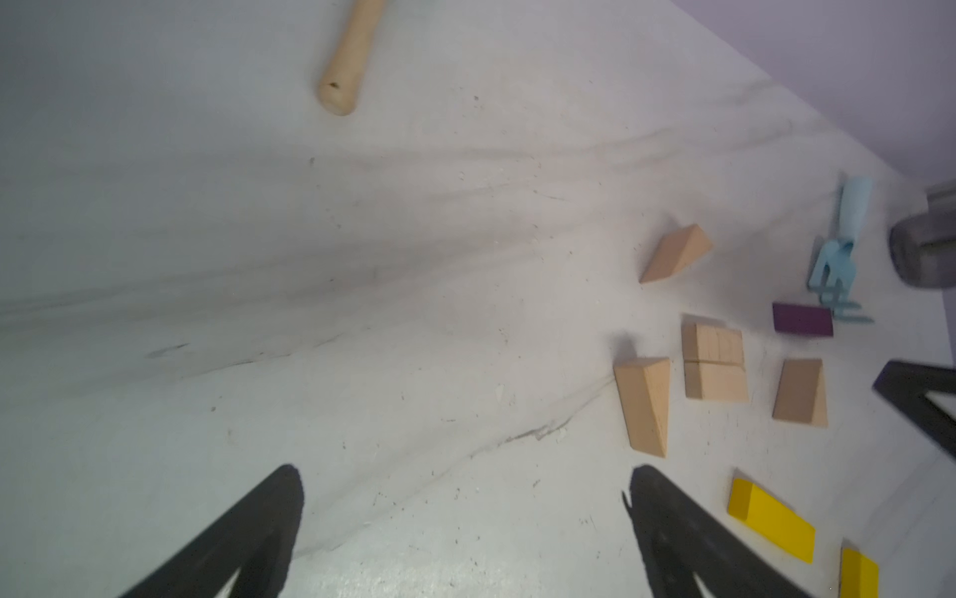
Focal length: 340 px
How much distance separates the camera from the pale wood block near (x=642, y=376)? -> Looks like 0.238 m.
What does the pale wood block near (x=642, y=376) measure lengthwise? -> 0.064 m end to end.
